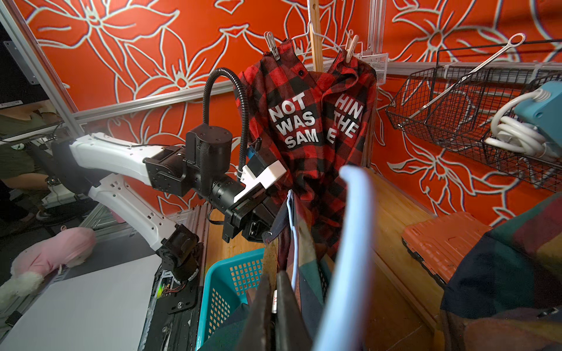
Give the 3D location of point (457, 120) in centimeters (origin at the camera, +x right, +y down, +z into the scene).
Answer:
(47.3, -12.3, 50.7)

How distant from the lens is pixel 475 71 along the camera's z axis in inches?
15.42

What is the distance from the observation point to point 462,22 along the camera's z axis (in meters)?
0.455

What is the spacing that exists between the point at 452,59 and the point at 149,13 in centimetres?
82.2

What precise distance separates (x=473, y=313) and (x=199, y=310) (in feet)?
1.752

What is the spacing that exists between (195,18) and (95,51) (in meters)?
0.302

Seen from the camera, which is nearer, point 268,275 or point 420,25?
point 268,275

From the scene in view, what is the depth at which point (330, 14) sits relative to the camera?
65.7 centimetres

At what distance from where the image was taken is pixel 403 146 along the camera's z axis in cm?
71.5

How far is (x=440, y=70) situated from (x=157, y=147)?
691mm

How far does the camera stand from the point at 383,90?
2.467 feet

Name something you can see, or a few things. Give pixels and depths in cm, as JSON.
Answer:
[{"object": "cream clothespin", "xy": [351, 50], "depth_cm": 48.7}, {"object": "grey-mint clothespin", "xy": [272, 48], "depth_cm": 44.6}]

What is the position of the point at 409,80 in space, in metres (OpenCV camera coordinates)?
(0.424, -0.267, 0.620)

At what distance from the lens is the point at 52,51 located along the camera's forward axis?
1.805 ft

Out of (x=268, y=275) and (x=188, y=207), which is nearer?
(x=268, y=275)

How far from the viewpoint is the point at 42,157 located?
39.2cm

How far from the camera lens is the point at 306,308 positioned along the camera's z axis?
0.088 metres

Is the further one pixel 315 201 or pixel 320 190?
pixel 320 190
